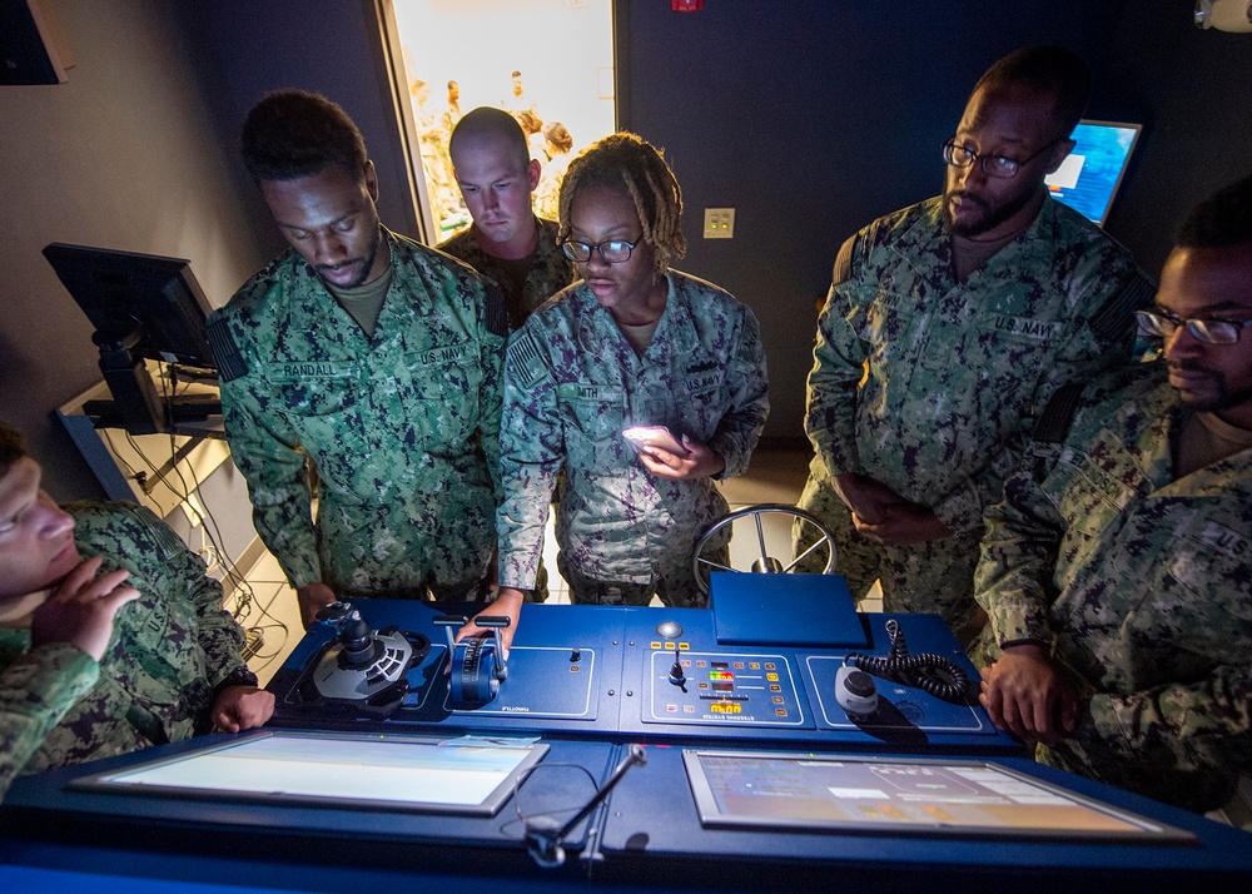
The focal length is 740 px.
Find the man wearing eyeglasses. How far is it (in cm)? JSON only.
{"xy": [962, 342], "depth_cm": 122.6}
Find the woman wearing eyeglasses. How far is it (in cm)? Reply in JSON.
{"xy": [621, 388], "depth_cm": 115.0}
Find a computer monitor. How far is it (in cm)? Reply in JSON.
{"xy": [139, 331], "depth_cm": 141.5}
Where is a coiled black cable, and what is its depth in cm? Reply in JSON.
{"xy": [915, 669], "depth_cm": 96.7}
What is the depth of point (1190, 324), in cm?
87.7
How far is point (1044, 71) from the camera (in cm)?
106.0
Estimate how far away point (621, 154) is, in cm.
107.1
